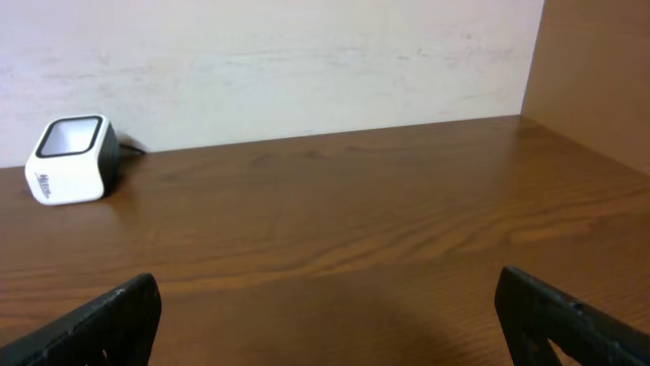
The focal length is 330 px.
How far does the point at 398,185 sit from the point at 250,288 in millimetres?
249

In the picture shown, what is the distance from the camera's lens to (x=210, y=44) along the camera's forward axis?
0.52 meters

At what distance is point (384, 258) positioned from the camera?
33.9cm

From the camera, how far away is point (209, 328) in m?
0.28

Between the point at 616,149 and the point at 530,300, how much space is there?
58.8 centimetres

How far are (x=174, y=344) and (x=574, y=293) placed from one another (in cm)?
34.9

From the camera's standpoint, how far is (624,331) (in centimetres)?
6.0

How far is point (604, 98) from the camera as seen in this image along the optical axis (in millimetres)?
507

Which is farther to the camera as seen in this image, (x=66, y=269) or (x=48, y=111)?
(x=48, y=111)

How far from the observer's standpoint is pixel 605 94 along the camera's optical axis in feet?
1.65

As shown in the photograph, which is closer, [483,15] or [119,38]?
[119,38]

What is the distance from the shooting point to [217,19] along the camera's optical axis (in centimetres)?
50.2

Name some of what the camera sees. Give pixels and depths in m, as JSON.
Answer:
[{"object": "scanner", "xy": [69, 161], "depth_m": 0.426}]

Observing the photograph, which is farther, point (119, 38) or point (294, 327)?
point (119, 38)

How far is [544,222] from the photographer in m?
0.38

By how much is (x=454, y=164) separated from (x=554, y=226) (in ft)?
0.55

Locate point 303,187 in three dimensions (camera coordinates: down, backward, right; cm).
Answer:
(0.8, -46.3, -2.6)

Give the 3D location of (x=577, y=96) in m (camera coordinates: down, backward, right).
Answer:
(-0.144, -0.551, 0.432)
